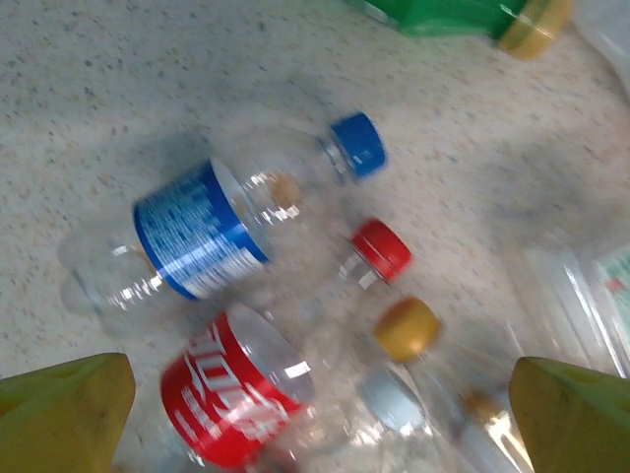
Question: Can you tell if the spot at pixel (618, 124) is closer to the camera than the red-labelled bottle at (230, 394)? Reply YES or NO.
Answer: NO

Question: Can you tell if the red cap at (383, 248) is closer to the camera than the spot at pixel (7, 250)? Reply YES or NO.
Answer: YES

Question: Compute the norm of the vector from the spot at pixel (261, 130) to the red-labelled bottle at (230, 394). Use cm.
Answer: about 13.7 cm

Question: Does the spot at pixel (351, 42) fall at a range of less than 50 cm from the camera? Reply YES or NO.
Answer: YES

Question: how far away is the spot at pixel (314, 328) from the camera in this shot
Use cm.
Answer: about 22.3 cm

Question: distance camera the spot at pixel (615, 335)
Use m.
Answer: about 0.166 m

